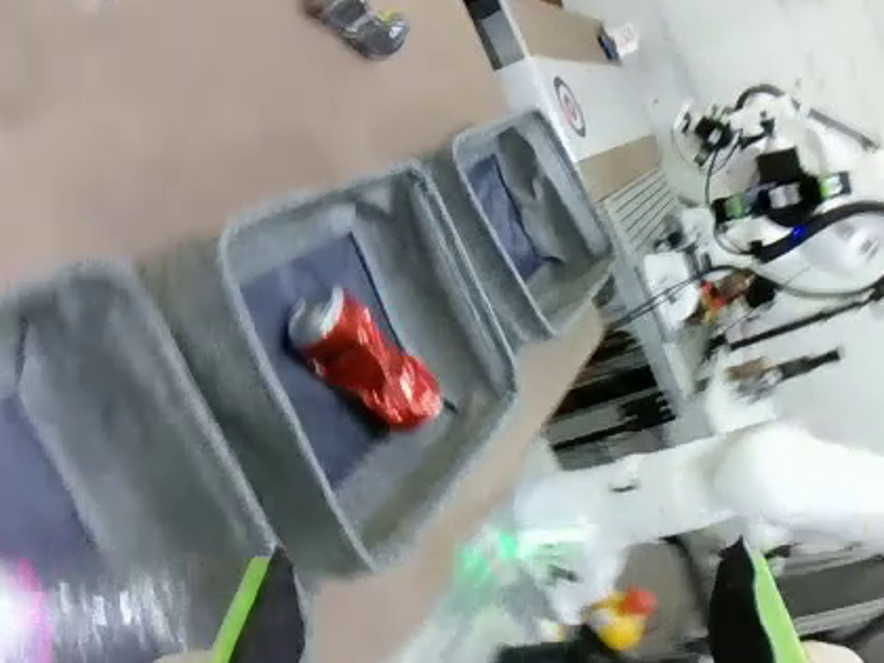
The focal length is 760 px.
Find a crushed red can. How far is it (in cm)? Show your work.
Location: (337, 335)
Opposite edges: (300, 300), (423, 423)
Apparent size = sqrt((423 - 300)^2 + (423 - 300)^2) = 174 px
True size ≈ 13.0 cm
Depth = focal length * true size / apparent size = 760 * 13.0 / 174 = 56.8 cm
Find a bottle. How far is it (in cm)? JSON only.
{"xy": [5, 634], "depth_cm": 26.0}
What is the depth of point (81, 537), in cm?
35.0
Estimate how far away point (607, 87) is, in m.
2.432
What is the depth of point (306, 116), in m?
0.626
